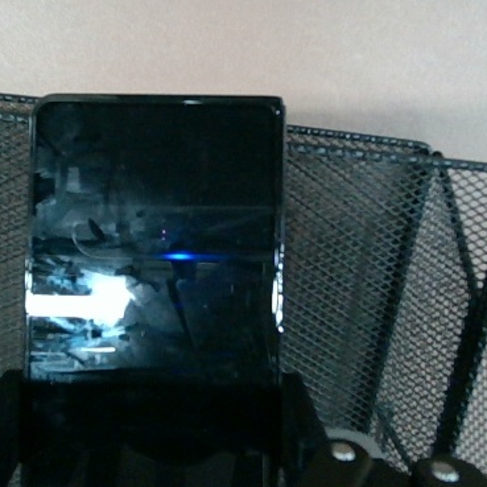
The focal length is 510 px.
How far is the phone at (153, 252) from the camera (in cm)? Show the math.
Real span ≈ 7.8 cm
Edge pixels: (151, 379), (157, 97)
Span in pixels = √((157 − 151)² + (379 − 97)²) = 282 px
Distance from the camera = focal length × real span / span in pixels = 510 × 7.8 / 282 = 14.1 cm
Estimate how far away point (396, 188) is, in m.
0.222
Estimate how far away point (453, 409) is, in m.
0.180
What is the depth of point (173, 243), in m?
0.141
